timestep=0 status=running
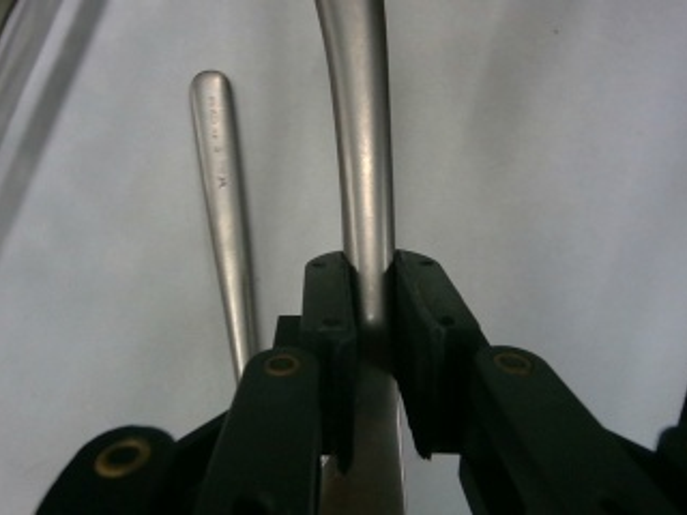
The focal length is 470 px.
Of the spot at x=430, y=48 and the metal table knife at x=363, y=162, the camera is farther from the spot at x=430, y=48.
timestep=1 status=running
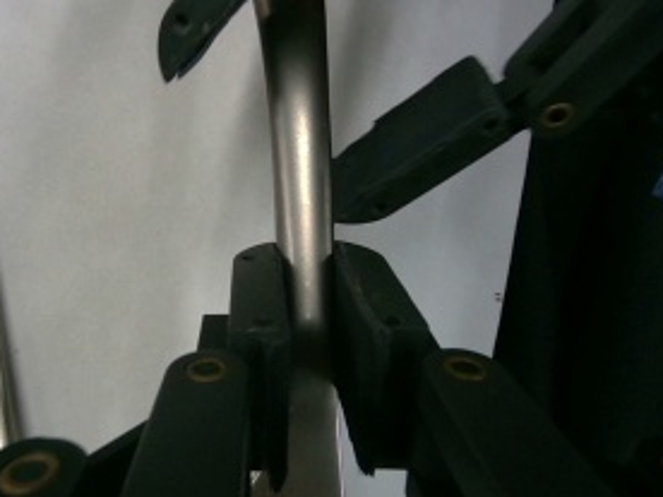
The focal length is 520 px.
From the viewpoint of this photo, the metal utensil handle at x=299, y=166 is 0.090 m away.
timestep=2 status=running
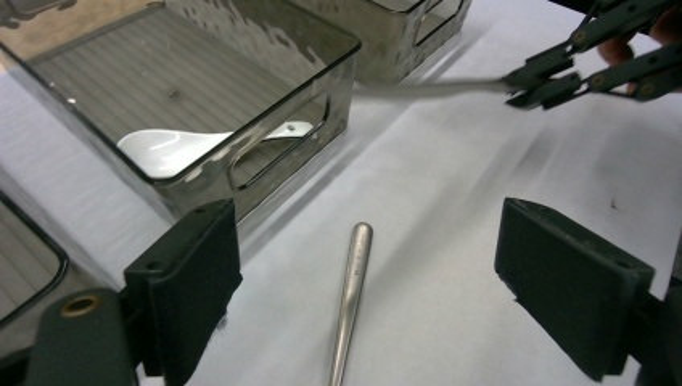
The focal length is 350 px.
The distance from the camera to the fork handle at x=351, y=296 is 0.206 m.
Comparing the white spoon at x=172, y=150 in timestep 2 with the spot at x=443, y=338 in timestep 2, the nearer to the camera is the spot at x=443, y=338 in timestep 2.
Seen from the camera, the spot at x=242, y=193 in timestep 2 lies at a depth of 0.212 m.
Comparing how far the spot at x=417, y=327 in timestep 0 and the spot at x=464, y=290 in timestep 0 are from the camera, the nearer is the spot at x=417, y=327 in timestep 0.
